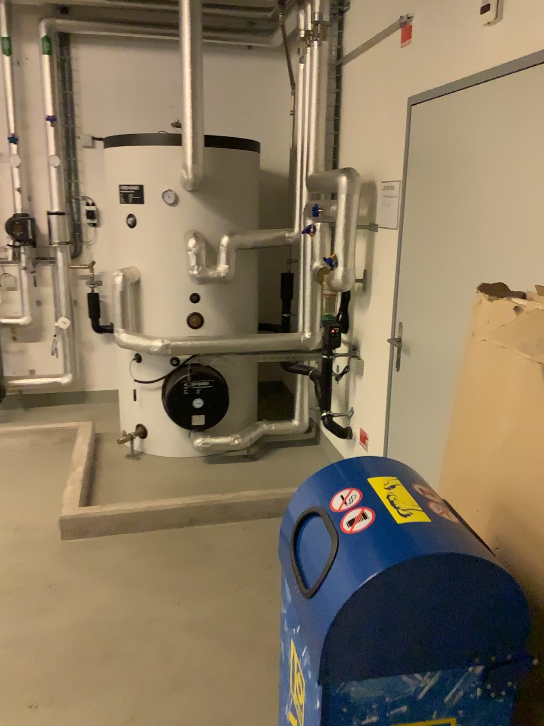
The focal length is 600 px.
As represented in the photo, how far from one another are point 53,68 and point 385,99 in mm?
2492

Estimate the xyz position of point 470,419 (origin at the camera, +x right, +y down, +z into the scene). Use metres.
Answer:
(0.48, 0.16, 1.45)

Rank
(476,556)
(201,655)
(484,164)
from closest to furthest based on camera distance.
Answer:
(476,556)
(484,164)
(201,655)

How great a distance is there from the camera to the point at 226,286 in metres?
3.74

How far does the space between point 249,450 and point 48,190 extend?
2306 mm

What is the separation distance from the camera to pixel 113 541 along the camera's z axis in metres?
2.90

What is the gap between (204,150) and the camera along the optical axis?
3.54 m

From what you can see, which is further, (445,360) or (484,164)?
(445,360)

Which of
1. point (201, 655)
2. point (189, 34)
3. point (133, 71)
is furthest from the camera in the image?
point (133, 71)

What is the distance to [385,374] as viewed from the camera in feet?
9.67

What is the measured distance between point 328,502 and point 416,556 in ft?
0.85

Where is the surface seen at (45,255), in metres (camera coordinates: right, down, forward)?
(-1.63, -0.72, 4.36)

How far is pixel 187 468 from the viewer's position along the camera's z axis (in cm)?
373

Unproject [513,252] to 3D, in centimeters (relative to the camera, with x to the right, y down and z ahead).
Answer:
(74, -31, 185)

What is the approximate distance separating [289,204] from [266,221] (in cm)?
23

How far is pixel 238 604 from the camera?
247cm

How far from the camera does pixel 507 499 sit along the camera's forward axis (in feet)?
4.36

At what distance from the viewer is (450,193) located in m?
2.22

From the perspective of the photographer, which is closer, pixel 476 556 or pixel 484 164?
pixel 476 556

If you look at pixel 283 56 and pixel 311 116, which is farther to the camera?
pixel 283 56

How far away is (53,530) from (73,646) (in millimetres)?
857

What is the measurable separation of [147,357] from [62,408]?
46.2 inches

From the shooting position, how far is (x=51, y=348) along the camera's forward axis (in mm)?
4500
